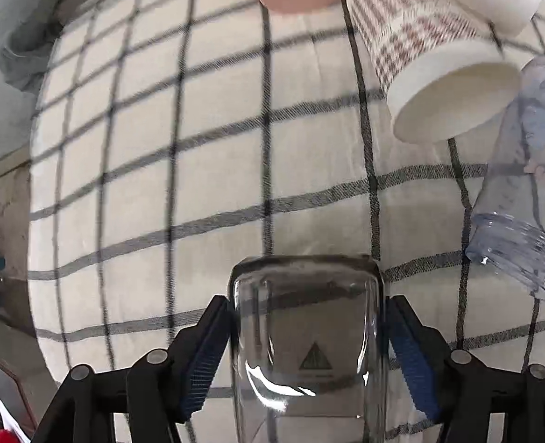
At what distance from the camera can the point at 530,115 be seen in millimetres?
84

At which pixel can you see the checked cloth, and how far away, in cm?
(172, 191), 16.5 cm

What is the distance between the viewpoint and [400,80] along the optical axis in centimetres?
9.9

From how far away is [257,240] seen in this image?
15.4 centimetres

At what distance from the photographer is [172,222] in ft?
0.538

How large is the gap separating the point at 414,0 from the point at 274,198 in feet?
0.415

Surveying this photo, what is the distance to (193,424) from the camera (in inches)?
6.03

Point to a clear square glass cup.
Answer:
[307,360]

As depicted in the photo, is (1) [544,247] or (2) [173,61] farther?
(2) [173,61]

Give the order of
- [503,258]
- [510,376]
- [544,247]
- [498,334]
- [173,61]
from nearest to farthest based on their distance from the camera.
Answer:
1. [510,376]
2. [544,247]
3. [503,258]
4. [498,334]
5. [173,61]

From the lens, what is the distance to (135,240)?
0.168m

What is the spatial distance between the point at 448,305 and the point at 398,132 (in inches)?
3.84

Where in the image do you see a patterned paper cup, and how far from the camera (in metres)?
(429, 65), 0.085 metres

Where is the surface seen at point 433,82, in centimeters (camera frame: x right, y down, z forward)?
(5.9, -5.4, 8.7)

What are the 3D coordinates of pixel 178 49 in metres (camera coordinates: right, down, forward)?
(-0.073, -0.124, 0.175)

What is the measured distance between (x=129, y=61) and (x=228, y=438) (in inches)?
11.09

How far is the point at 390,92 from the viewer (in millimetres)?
108

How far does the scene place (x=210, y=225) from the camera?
15.9 centimetres

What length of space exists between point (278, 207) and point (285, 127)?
46mm

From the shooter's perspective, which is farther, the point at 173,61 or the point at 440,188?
the point at 173,61
